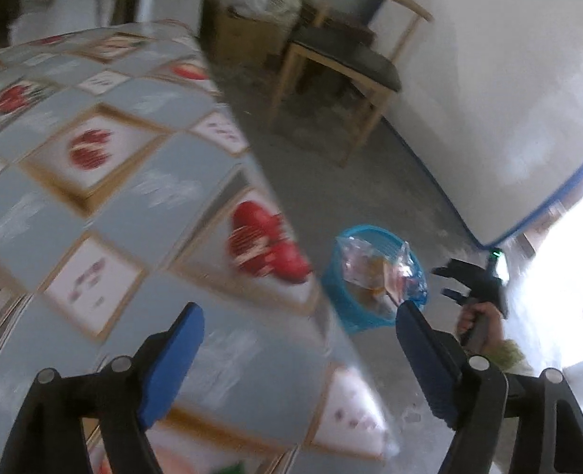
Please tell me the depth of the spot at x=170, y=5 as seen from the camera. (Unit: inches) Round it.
That's 43in.
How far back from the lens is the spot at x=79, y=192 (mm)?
The spot at x=79, y=192 sits about 211mm away.
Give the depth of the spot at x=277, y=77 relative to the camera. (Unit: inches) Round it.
Approximately 56in.
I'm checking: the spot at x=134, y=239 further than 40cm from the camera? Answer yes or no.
No
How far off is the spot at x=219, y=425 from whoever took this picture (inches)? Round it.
Maybe 6in.
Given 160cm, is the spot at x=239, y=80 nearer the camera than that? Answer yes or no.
Yes
